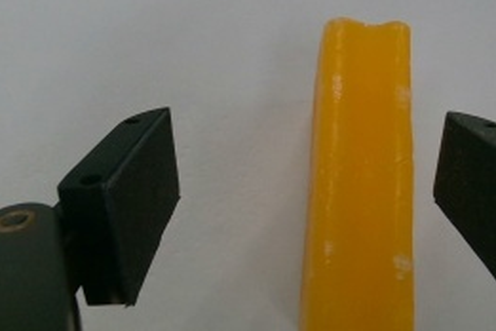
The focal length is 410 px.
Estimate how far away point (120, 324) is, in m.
0.170
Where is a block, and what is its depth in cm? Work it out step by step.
Position in the image: (360, 196)
Endpoints: (308, 196), (413, 196)
Apparent size = 413 − 308 = 105 px
Physical size ≈ 3.2 cm
Distance = focal length × physical size / apparent size = 410 × 3.2 / 105 = 12.5 cm
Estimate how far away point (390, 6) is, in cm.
22.0
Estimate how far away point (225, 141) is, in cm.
19.7
